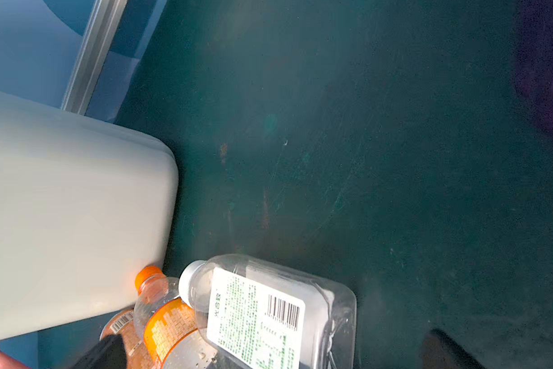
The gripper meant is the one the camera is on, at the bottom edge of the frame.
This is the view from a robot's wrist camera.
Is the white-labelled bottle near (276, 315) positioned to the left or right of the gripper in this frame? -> right
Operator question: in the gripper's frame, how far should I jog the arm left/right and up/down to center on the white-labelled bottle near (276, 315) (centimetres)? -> right by 1.0 centimetres, down by 7.6 centimetres
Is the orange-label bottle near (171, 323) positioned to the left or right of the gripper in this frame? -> left
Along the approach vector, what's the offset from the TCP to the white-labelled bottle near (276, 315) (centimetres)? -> approximately 7.4 centimetres
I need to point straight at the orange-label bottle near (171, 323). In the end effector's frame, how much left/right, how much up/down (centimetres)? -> left by 7.8 centimetres, down by 14.0 centimetres
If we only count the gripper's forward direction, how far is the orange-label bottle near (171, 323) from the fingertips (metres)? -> approximately 0.120 metres
